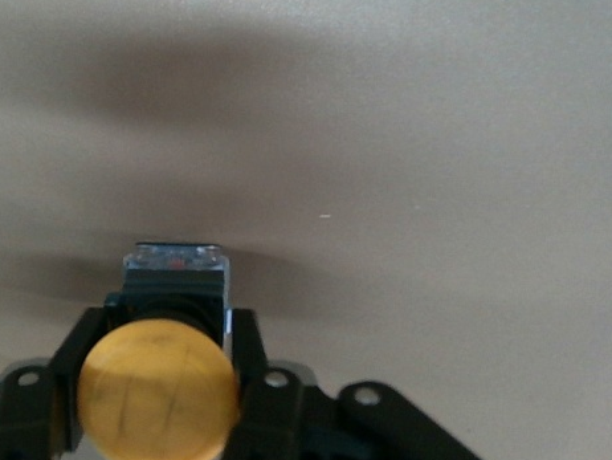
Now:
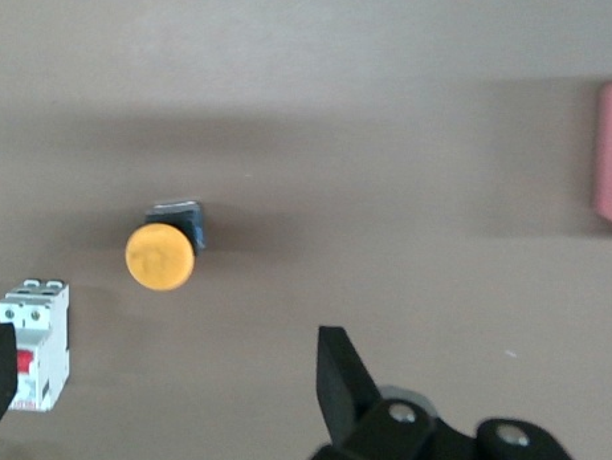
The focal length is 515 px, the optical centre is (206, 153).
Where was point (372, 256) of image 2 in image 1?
[516, 382]
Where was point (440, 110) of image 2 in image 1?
out of view
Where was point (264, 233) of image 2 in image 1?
[334, 316]
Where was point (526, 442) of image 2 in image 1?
on the gripper
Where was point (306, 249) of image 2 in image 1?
[403, 353]
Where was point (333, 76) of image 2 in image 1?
[538, 46]
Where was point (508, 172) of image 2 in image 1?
out of view
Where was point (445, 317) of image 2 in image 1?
out of view
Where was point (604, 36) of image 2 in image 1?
out of view
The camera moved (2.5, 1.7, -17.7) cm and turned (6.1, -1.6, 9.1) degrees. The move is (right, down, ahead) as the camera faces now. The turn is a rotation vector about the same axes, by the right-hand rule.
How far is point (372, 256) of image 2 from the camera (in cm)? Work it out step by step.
In image 1: (516, 382)
Lens distortion: small
Corrected for the turn = (516, 382) rotated by (-6.1, 1.6, -9.1) degrees = (592, 398)
Parallax in x = 592 - 372 = 220 px
Pixels from centre = 592 - 206 = 386 px
Depth = (focal length * move right - pixels from centre * move ahead) / parallax = (515 * 2.5 - 386 * (-17.7)) / 220 = (1287.5 - (-6832.2)) / 220 = 8119.7 / 220 = 36.9 cm
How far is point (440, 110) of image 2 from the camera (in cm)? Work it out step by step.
In image 1: out of view, so can't triangulate
Depth: about 35.0 cm
